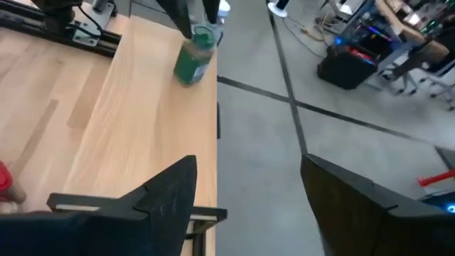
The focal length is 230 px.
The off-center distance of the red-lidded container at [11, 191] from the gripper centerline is 12.5 in left.
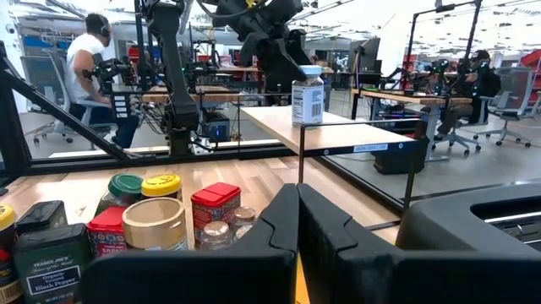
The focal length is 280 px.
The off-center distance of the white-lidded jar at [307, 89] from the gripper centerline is 2.1 in right.
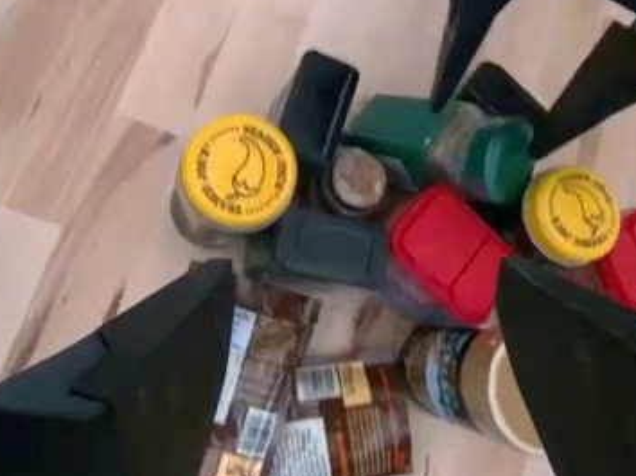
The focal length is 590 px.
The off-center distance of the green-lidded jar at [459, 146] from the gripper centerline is 2.4 in right.
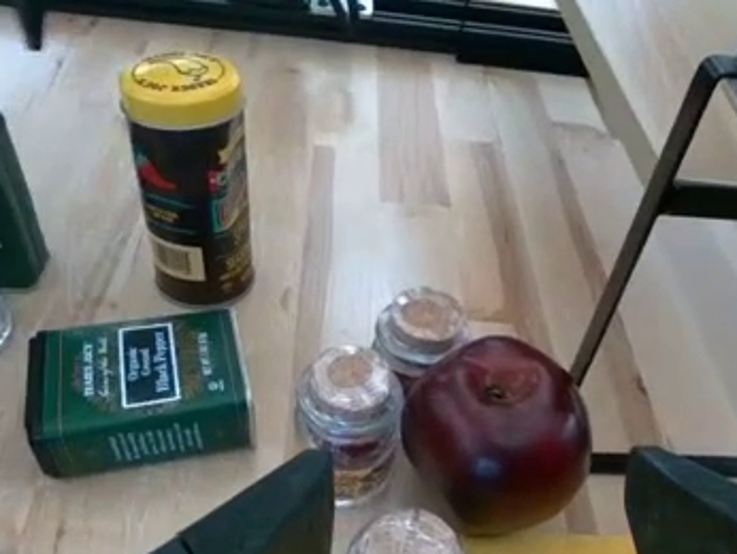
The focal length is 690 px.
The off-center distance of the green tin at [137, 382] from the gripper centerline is 4.7 in left.
